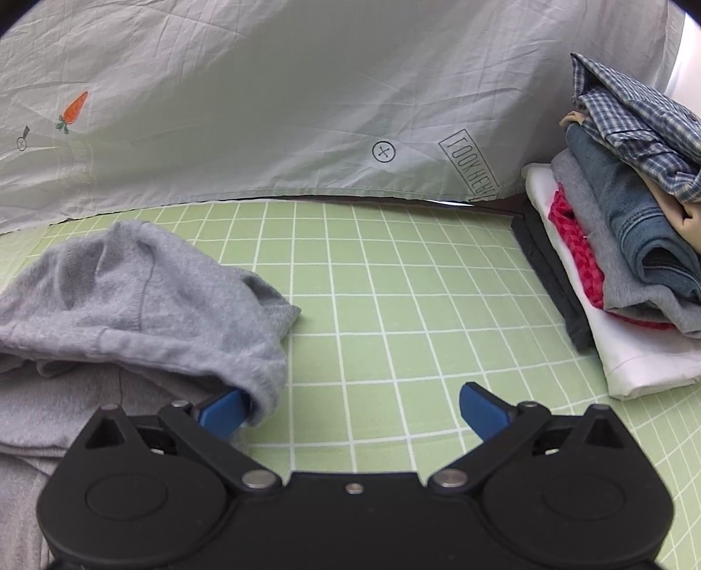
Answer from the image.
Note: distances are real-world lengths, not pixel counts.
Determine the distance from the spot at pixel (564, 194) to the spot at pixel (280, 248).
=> Close to 34 centimetres.
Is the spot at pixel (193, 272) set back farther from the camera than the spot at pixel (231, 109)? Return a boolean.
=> False
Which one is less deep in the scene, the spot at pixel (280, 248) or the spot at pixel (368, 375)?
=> The spot at pixel (368, 375), I think.
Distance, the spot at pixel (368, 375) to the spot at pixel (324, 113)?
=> Around 31 centimetres, point to point.
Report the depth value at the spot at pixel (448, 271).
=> I'd say 35 centimetres.
